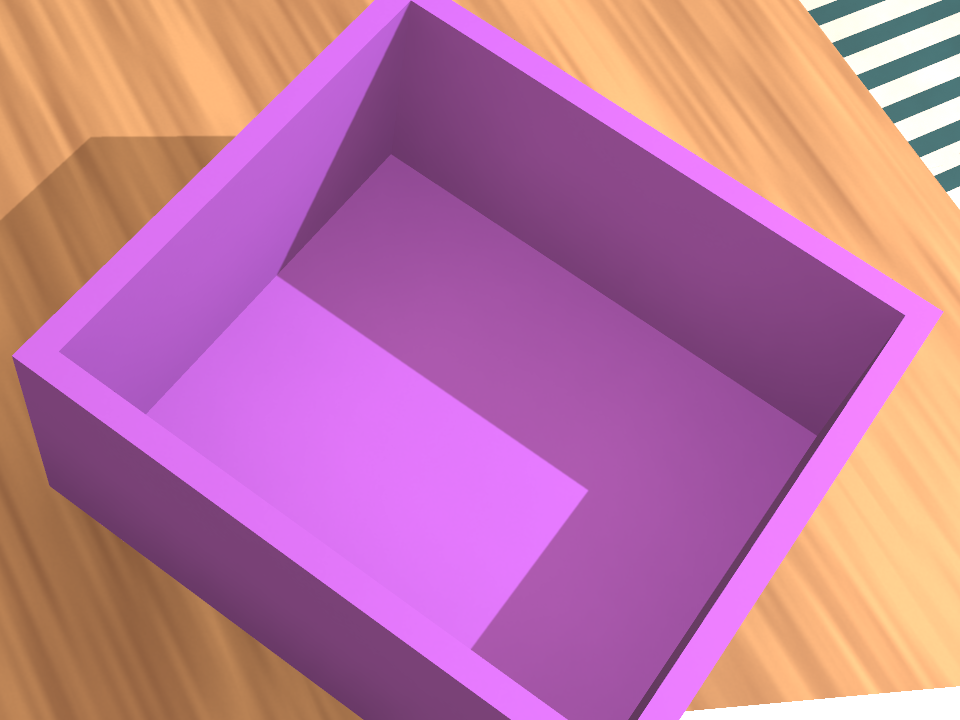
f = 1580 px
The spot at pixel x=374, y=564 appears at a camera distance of 334mm.
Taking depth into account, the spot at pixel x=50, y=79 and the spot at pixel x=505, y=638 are 177mm apart.
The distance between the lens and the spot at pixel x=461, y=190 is 376mm.
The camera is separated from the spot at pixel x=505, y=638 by 330mm.
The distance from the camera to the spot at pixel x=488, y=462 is 348mm.
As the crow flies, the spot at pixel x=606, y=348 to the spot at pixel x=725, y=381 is 29mm.
